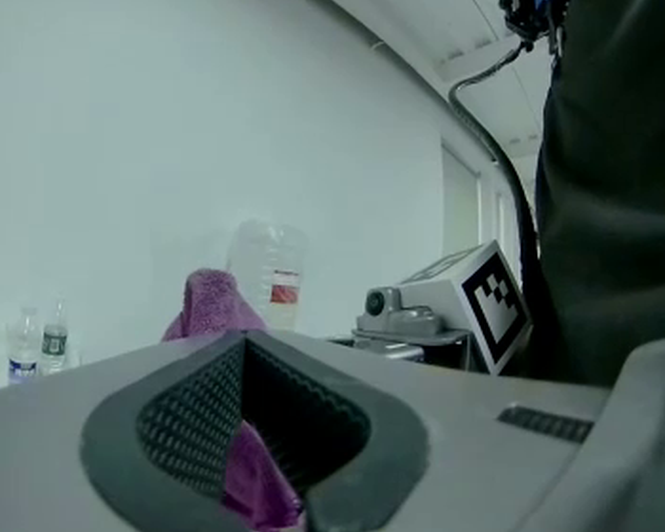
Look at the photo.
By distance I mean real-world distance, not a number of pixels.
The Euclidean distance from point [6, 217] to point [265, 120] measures 110cm.
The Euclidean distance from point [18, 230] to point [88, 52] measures 71cm.
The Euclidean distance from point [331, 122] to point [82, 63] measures 123cm.
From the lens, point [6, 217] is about 50cm away.
